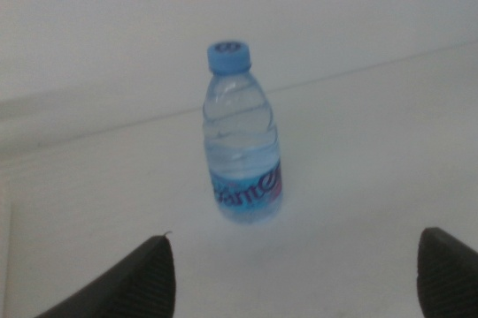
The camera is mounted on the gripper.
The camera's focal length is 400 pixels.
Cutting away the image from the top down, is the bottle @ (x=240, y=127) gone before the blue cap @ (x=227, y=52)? no
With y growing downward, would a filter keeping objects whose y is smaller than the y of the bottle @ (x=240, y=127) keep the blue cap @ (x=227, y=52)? yes
